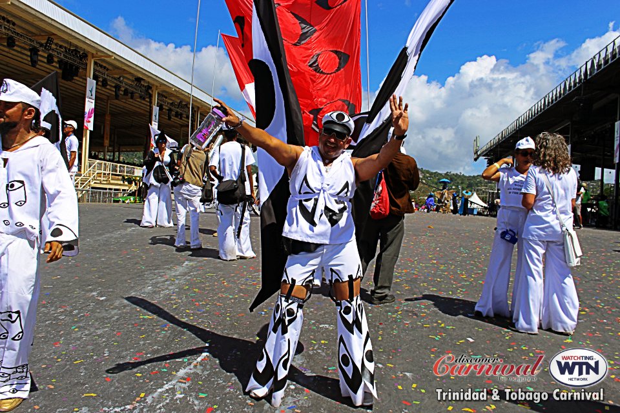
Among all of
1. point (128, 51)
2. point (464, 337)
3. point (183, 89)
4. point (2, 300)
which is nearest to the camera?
point (2, 300)

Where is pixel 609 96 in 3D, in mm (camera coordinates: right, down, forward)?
(18981, -6967, 25875)

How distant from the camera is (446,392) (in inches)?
116

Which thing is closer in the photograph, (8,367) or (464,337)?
(8,367)

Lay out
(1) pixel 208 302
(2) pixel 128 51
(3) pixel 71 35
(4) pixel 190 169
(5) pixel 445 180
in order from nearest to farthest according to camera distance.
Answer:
(1) pixel 208 302 < (4) pixel 190 169 < (3) pixel 71 35 < (2) pixel 128 51 < (5) pixel 445 180

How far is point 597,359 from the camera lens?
138 inches

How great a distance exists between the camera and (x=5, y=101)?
8.64 feet

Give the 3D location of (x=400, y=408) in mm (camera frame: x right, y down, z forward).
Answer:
(594, 1330, 2695)

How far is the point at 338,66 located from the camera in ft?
16.5

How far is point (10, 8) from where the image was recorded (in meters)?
15.1

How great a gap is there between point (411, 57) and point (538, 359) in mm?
2767

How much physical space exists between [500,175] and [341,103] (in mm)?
2053

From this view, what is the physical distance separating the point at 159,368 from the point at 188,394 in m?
0.49

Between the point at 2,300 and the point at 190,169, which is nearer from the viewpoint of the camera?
the point at 2,300

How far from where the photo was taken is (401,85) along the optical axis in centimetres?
316

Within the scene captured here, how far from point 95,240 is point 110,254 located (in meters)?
1.51

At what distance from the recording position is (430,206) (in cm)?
3319

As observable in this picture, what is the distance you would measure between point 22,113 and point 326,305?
3.45 metres

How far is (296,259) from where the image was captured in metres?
2.78

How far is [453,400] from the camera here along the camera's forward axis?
2844mm

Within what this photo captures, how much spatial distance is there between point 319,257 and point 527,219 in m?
2.68

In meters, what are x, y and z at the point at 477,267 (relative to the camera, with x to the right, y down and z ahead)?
(3.08, 1.12, 7.51)

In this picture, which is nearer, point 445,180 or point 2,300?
point 2,300
